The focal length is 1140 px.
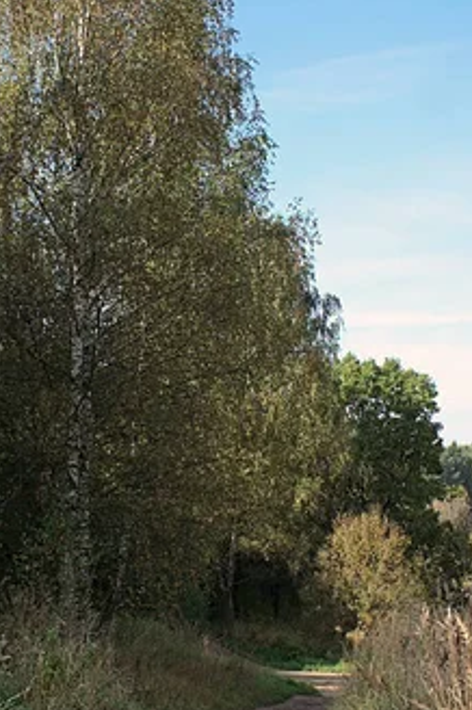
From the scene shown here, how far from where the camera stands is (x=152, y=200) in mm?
16529

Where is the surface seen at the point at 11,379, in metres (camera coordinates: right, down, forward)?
(-3.21, 0.36, 16.30)

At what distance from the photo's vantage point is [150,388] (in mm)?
16618

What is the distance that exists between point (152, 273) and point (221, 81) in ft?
14.5

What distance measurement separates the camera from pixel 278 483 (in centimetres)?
2737

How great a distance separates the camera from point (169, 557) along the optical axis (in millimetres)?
17691

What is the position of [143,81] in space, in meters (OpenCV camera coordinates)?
(-1.37, -4.07, 16.80)

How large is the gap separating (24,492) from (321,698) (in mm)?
12688

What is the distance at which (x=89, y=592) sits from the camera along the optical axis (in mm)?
16874

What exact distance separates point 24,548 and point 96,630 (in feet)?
5.25

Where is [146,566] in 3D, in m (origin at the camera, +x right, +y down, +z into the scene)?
(-1.39, 3.26, 17.72)

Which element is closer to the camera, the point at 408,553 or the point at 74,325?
the point at 74,325

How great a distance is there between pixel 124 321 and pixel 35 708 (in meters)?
8.35

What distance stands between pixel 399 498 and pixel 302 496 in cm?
801

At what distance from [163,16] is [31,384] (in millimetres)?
6028

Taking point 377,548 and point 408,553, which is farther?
point 408,553

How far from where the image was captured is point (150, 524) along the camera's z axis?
56.0ft

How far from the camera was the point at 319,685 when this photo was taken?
32.4 metres

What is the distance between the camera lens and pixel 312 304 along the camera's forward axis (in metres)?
36.1

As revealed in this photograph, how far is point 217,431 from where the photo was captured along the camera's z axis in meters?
17.7

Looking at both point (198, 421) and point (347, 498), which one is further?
point (347, 498)

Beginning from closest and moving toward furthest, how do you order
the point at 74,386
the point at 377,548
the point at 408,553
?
the point at 74,386, the point at 377,548, the point at 408,553

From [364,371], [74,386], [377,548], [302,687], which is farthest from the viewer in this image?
[364,371]
